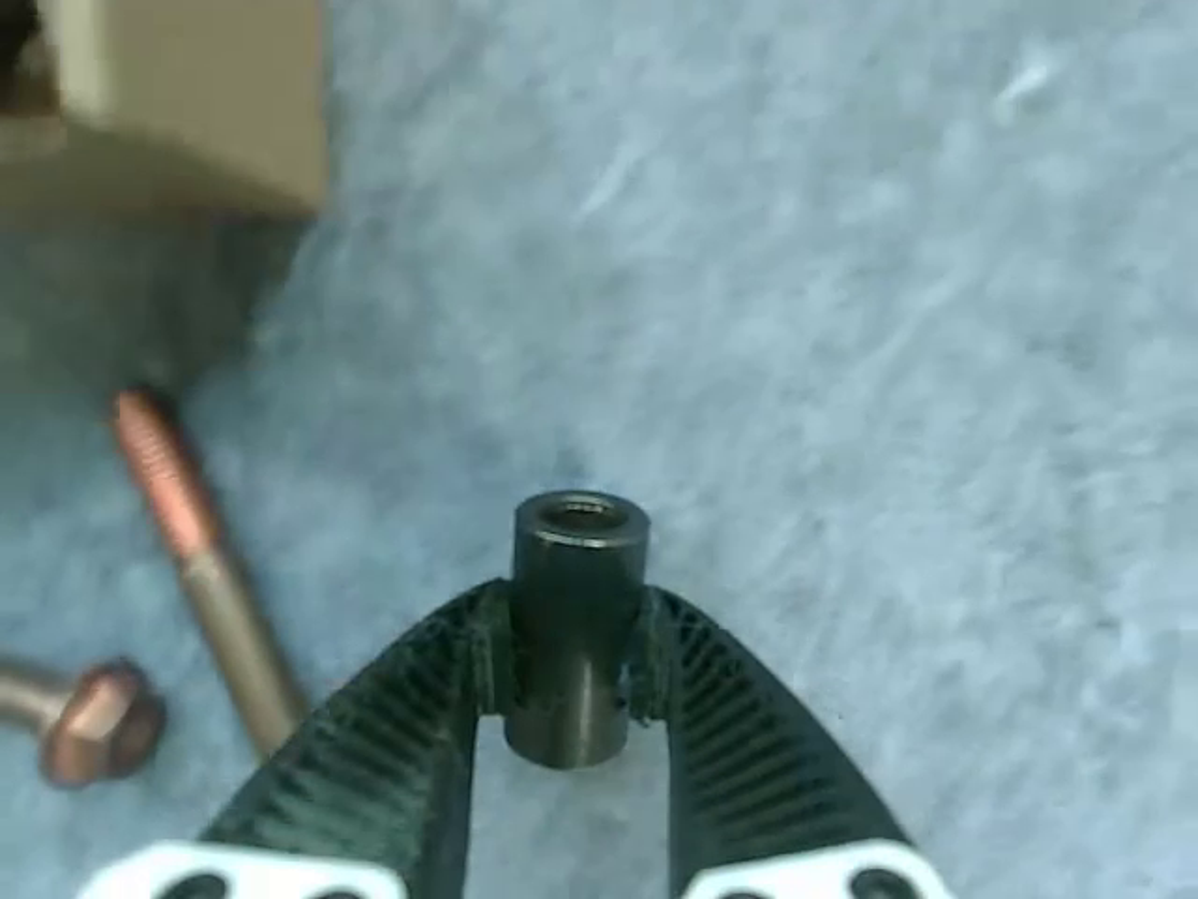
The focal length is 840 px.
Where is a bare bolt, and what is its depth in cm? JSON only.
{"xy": [98, 722], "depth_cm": 13.2}
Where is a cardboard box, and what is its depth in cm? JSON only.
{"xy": [156, 103], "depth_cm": 8.9}
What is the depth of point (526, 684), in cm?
11.4
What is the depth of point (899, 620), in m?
0.128
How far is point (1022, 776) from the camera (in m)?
0.128
